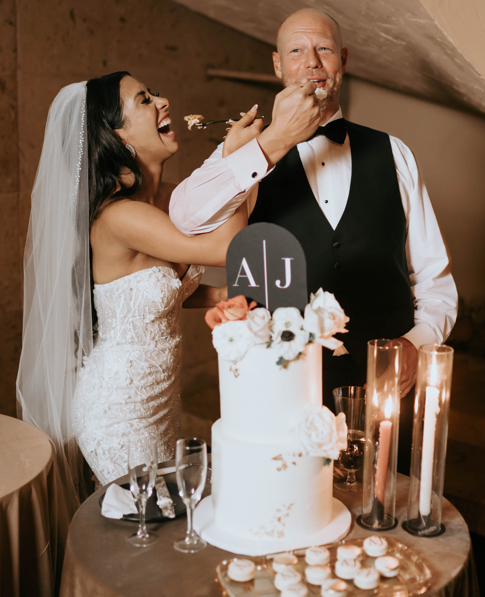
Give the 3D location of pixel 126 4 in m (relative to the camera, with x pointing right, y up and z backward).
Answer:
(-0.69, 1.76, -3.36)

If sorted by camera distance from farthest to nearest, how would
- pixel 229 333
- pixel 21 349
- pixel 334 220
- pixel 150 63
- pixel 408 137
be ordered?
pixel 408 137 → pixel 150 63 → pixel 21 349 → pixel 334 220 → pixel 229 333

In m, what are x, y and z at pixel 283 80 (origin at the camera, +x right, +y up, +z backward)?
(0.14, 0.74, -1.92)

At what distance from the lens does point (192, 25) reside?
12.6 feet

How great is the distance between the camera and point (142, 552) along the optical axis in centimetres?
110

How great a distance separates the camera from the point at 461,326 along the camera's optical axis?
4.21 m

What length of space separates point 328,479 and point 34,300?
52.5 inches

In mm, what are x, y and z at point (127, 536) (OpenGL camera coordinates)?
(-236, -490, -1156)

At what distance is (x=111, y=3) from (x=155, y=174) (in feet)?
5.68

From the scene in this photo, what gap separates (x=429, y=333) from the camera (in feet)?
6.02

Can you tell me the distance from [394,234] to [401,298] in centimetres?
21

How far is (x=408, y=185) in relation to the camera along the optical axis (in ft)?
6.28

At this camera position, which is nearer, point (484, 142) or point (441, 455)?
point (441, 455)

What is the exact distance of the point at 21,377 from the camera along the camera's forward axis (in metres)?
2.06

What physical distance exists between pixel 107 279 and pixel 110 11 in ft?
6.75

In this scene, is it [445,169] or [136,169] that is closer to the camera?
[136,169]

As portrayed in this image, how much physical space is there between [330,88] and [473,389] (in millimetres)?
2877

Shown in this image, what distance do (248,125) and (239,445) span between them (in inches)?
40.3

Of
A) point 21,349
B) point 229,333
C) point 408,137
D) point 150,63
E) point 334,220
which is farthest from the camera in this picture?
point 408,137

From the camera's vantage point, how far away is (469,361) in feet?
13.8

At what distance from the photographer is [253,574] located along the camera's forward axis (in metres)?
0.98

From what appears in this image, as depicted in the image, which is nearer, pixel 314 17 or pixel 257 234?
pixel 257 234

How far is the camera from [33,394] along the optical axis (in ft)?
6.66
